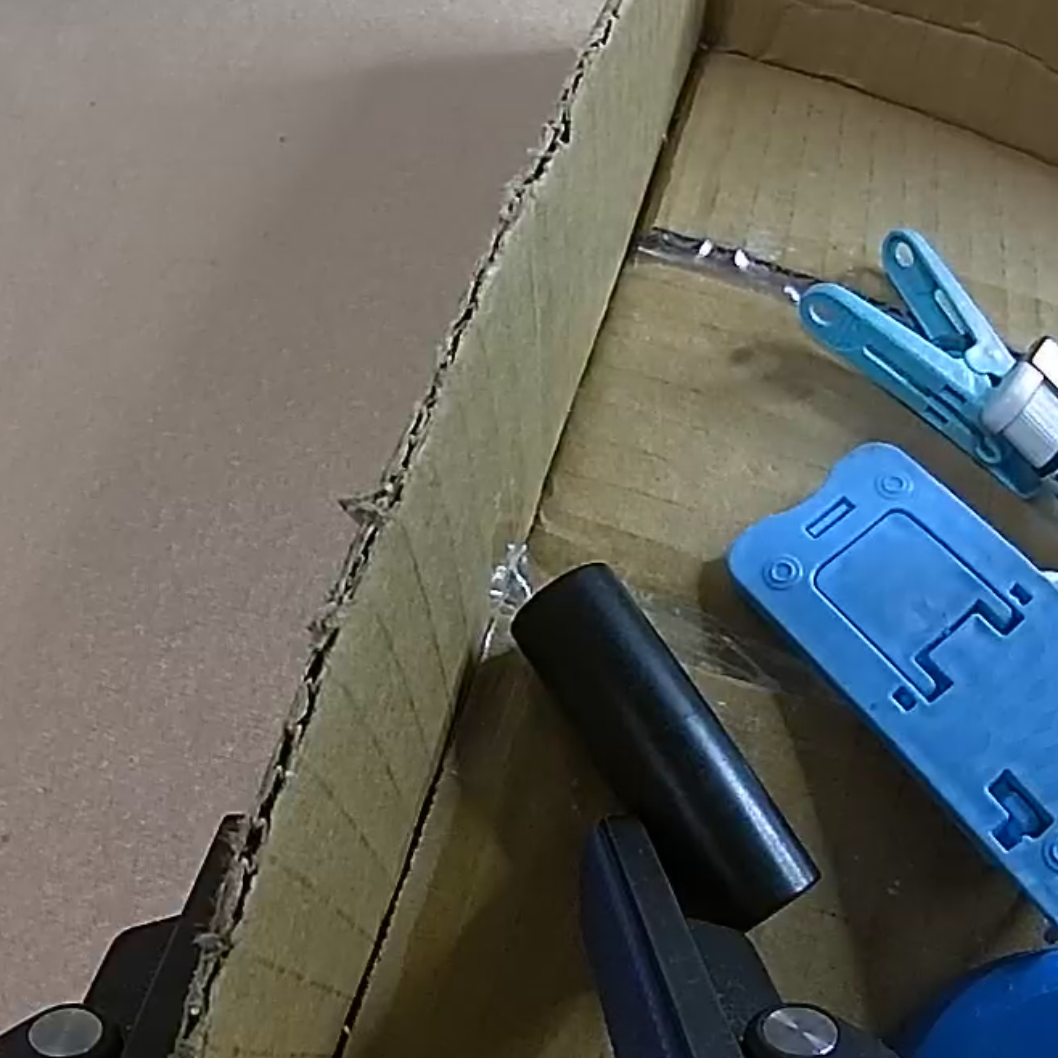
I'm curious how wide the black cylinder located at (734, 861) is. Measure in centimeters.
1.6
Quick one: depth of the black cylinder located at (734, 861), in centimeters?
11.3
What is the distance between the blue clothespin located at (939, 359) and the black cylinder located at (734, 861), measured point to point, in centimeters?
9.7
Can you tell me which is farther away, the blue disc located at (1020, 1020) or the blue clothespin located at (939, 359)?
blue clothespin
